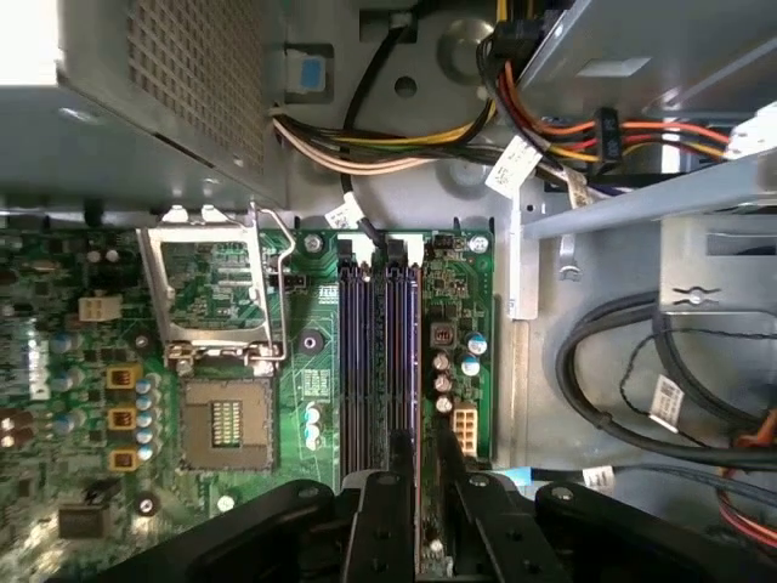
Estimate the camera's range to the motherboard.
roughly 21.3 cm
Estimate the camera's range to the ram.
roughly 20.2 cm
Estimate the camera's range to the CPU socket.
roughly 21.3 cm
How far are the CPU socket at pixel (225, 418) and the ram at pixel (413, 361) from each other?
roughly 8.8 cm
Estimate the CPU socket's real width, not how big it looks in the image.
roughly 4.0 cm
